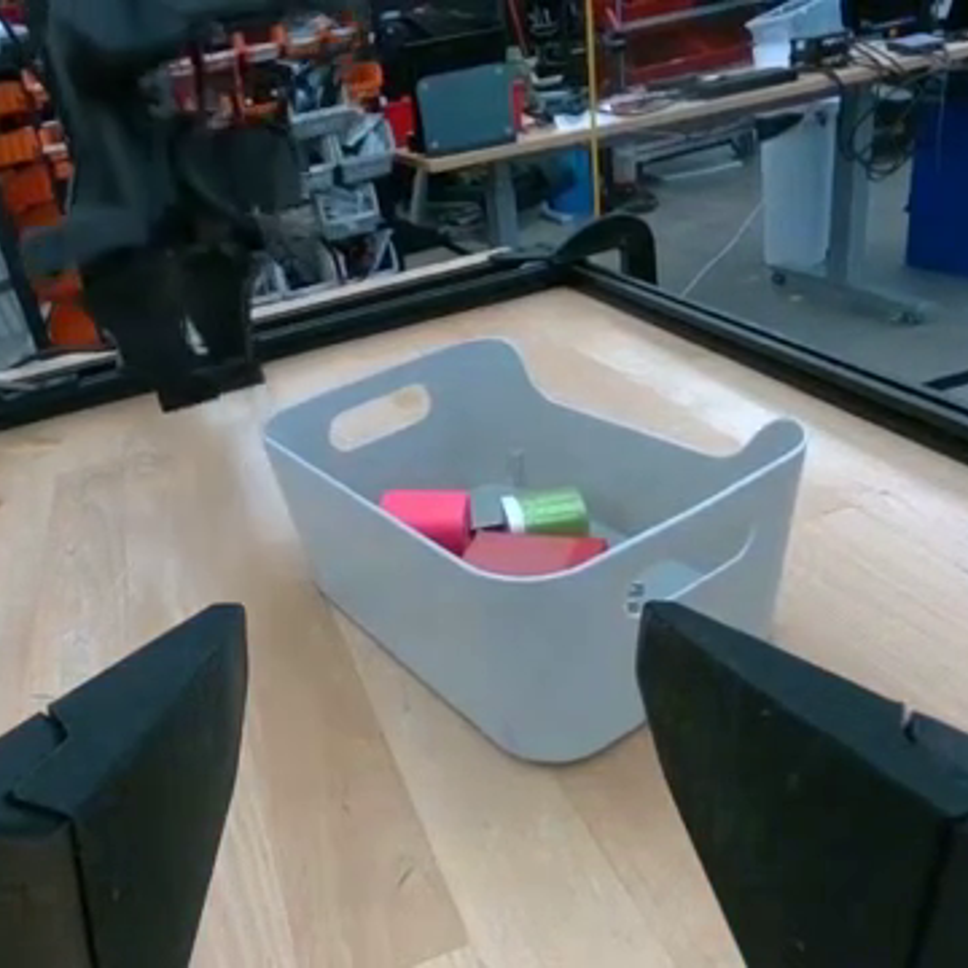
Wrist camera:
Which of the smooth matt grey plastic bin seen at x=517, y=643 and the red block seen at x=434, y=512 has the smaller distance to the fingertips? smooth matt grey plastic bin
